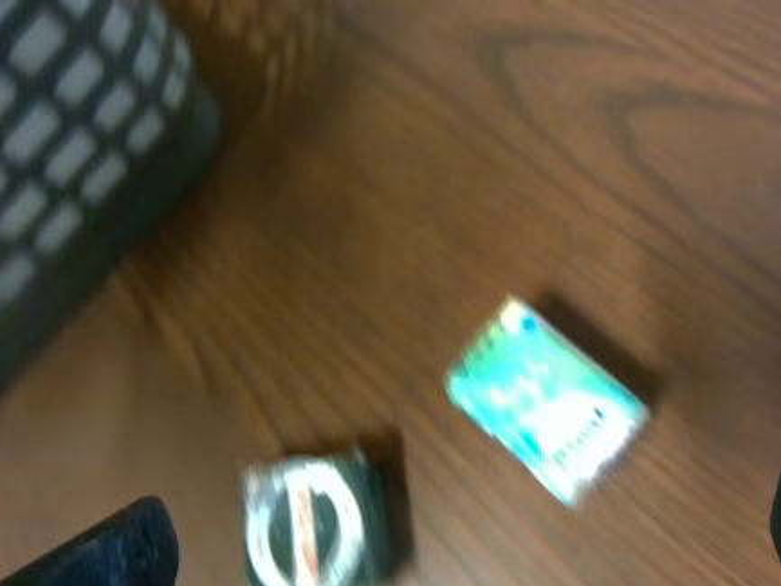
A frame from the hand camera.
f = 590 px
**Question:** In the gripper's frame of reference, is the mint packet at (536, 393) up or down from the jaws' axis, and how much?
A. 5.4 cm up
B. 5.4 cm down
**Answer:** B

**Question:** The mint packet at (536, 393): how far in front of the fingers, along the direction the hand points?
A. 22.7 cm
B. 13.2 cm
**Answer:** B

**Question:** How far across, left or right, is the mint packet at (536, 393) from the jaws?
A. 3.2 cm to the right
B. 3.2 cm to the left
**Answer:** A

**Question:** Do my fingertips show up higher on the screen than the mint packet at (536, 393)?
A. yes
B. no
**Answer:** B

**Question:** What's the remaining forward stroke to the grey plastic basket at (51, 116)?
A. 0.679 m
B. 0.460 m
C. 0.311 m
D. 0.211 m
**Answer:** D

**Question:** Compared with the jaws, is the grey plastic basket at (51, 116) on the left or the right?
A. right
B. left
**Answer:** B

